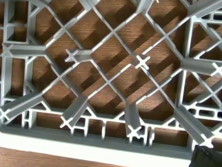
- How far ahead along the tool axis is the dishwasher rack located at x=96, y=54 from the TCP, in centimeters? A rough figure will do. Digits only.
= 18
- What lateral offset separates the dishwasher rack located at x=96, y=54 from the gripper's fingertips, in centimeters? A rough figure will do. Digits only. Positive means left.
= -1
